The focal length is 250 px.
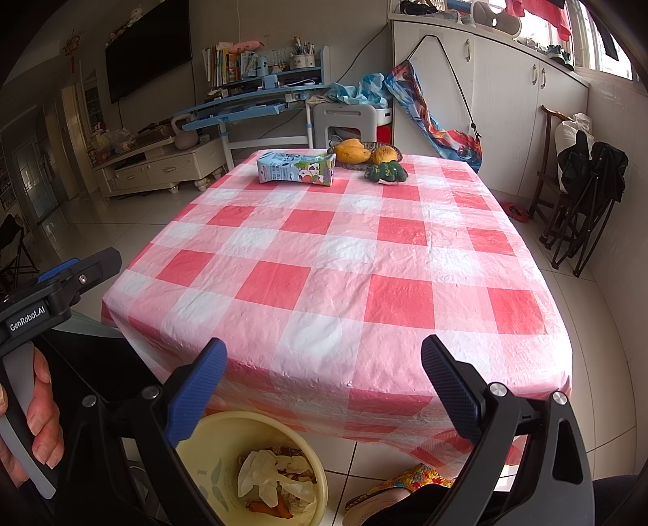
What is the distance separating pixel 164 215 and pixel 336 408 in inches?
62.79

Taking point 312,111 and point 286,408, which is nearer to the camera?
point 286,408

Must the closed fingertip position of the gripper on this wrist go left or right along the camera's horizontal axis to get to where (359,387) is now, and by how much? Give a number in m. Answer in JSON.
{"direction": "right", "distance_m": 0.022}

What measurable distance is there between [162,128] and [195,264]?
5.625ft

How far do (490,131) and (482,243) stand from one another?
3.875 ft

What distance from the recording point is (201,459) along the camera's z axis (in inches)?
10.83

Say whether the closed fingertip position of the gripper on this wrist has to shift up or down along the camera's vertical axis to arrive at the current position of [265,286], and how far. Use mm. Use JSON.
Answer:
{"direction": "up", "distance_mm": 23}

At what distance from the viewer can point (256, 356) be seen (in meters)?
0.17

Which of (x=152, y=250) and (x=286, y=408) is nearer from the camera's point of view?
(x=286, y=408)

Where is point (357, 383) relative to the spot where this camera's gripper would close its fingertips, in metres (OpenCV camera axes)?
(0.021, 0.037, 0.021)

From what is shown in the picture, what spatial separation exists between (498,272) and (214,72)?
1.71 m

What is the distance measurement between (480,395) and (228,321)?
0.18 metres

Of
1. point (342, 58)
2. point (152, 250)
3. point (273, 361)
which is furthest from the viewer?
point (342, 58)

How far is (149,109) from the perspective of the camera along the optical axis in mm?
1431

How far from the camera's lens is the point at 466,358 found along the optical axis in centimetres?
15.1

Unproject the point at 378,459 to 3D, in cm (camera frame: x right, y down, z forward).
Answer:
(11.6, 40.3, 41.2)

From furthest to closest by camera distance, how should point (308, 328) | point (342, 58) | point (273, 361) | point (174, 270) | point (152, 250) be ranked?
point (342, 58), point (152, 250), point (174, 270), point (308, 328), point (273, 361)

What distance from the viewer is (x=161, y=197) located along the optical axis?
154.0 cm

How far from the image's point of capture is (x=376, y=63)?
1.02m

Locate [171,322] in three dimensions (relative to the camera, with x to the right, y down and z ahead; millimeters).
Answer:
(-136, 45, 189)

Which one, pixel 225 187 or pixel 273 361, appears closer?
pixel 273 361

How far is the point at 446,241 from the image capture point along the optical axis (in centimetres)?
25.5

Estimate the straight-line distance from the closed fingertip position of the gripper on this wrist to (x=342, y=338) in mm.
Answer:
50

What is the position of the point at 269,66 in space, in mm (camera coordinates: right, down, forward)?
(-339, -1266, 1121)

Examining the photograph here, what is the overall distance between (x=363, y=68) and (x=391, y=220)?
135.2cm

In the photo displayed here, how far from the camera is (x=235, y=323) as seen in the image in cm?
19.0

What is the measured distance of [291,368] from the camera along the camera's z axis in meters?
0.16
